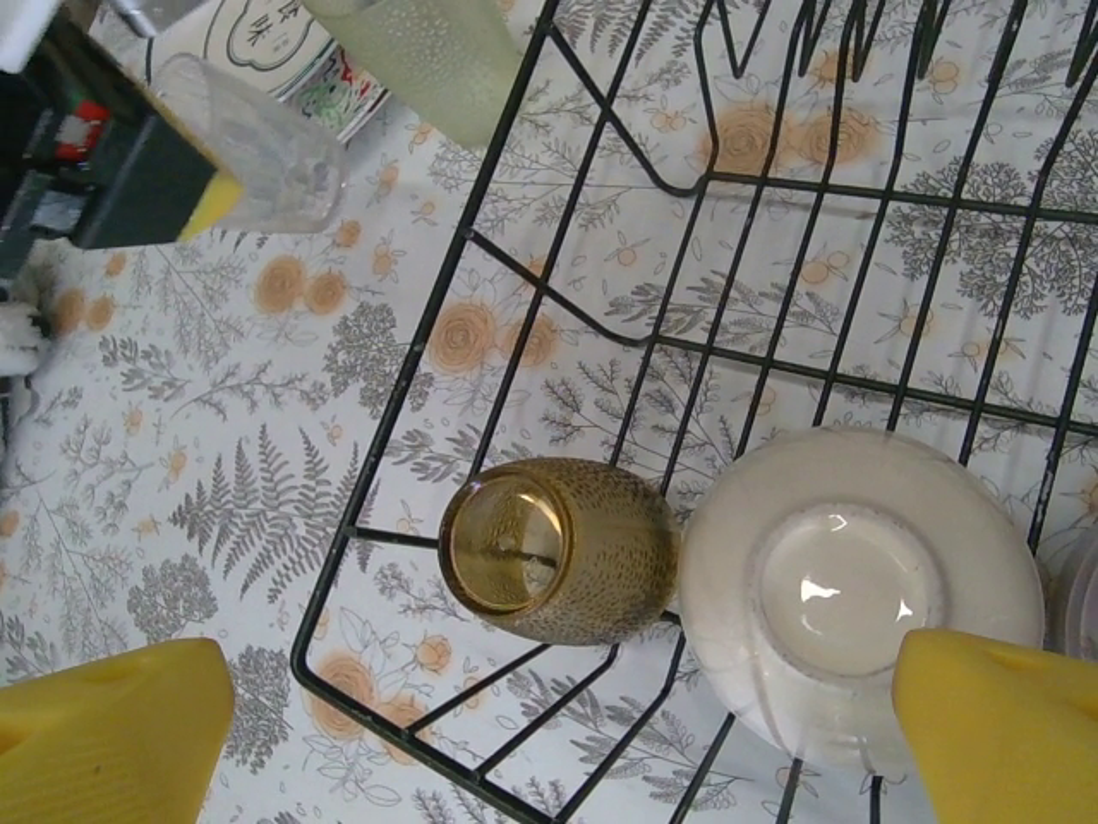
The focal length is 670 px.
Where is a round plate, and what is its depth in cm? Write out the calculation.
Position in the image: (841, 539)
Opposite edges: (729, 706), (970, 474)
Span in pixels = sqrt((970 - 729)**2 + (706 - 474)**2) = 335 px
Physical span ~ 9.6 cm
Distance = focal length * physical span / span in pixels = 670 * 9.6 / 335 = 19.2 cm
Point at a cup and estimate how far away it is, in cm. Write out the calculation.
Position in the image: (558, 548)
Opposite edges: (559, 459), (559, 642)
Span in pixels = 642 - 459 = 183 px
Physical span ~ 6.1 cm
Distance = focal length * physical span / span in pixels = 670 * 6.1 / 183 = 22.3 cm
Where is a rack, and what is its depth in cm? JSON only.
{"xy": [860, 47], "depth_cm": 31.4}
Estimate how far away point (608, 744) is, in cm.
28.2
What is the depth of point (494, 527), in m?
0.226
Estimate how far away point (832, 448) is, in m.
0.206
